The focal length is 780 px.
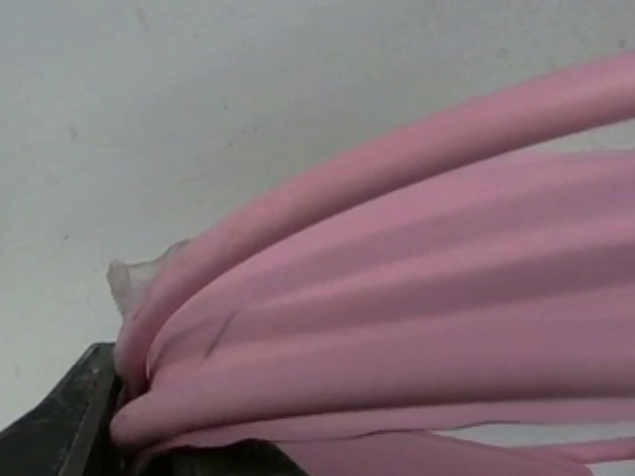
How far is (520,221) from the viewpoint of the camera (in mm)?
101

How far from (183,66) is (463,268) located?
0.288 metres

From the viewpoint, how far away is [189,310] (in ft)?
0.358

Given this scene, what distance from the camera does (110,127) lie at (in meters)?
0.374

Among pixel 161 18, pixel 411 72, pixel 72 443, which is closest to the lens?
pixel 72 443

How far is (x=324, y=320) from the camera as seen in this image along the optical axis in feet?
0.337

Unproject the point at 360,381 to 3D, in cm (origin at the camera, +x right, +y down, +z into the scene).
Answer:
(0.5, 1.8, 9.7)

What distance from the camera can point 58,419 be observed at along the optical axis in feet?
0.329

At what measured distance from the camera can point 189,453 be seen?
0.306 feet

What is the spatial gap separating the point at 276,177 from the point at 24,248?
141 mm

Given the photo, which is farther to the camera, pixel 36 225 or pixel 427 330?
pixel 36 225

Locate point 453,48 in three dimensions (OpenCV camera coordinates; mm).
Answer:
(53, -75, 328)

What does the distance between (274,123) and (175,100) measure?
0.170 feet

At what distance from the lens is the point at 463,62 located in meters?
0.326

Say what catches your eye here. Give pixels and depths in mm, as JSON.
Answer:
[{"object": "pink headband", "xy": [451, 310], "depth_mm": 100}]

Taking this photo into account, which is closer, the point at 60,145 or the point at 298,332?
the point at 298,332

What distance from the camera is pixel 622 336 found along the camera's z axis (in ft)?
0.300

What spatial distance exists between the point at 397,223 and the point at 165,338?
0.118ft
